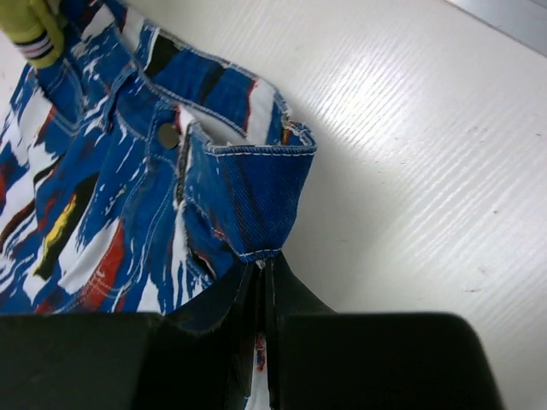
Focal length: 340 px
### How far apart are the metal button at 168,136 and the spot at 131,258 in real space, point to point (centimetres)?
10.3 centimetres

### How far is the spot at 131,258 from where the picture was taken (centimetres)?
27.1 centimetres

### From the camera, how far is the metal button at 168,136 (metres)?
0.249 metres

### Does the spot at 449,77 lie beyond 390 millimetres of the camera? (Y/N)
N

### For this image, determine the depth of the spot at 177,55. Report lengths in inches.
10.0 inches

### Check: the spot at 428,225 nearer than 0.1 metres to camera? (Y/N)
N

